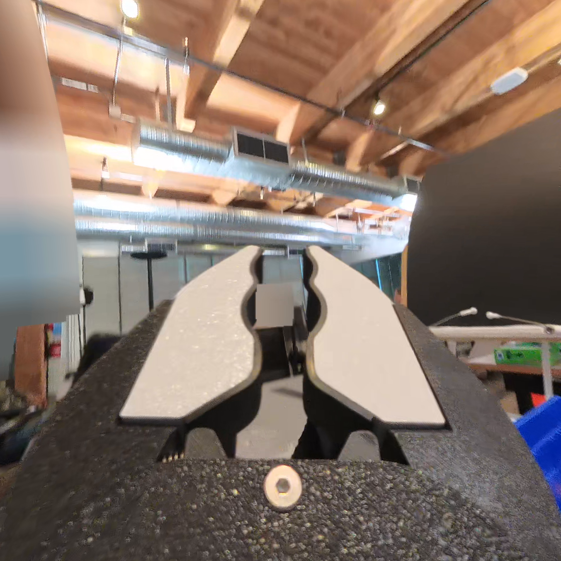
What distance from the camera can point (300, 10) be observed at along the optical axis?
239.8 centimetres

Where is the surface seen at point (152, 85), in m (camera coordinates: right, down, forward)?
(-1.274, -1.956, 3.041)

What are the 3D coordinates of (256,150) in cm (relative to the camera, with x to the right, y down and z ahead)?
(-23.9, -132.7, 309.1)

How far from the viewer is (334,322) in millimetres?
89

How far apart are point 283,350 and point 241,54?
2.666m

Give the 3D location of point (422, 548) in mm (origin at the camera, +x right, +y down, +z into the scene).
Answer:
(20, 38, 45)

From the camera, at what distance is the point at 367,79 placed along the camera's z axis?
271.7 cm

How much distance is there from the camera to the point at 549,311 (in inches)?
18.27

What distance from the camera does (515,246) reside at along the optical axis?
521mm

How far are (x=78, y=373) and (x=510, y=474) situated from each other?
384 mm

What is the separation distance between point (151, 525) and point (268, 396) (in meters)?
0.865

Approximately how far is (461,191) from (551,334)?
33.2cm

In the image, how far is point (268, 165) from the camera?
3.140 m

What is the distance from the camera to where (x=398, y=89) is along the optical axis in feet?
11.258

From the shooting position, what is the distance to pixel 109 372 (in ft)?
0.239

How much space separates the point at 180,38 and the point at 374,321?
3376 millimetres

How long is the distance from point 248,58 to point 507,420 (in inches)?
137.27

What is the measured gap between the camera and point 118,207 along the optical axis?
457.9 cm
